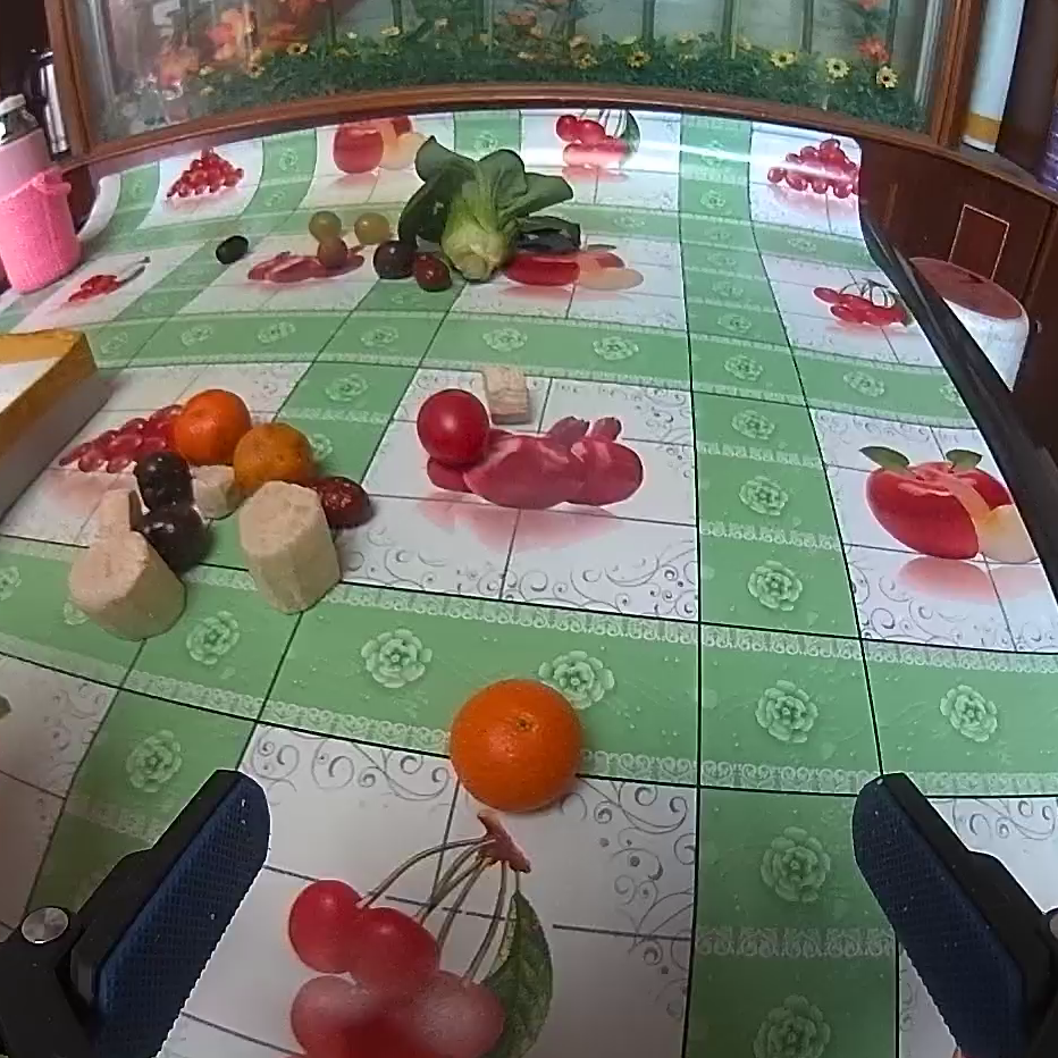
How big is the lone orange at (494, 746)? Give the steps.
True span ≈ 3.4 cm
Opposite edges: (446, 746), (582, 746)
Span in the image = 582 − 446 = 136 px
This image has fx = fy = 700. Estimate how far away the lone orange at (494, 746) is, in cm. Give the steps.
Distance = focal length × true span ÷ span in the image = 700 × 3.4 ÷ 136 = 17.5 cm
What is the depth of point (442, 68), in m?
1.037
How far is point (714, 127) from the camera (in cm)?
47.2
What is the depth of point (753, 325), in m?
0.370
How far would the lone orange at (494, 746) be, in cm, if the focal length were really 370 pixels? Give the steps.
Distance = focal length × true span ÷ span in the image = 370 × 3.4 ÷ 136 = 9.2 cm
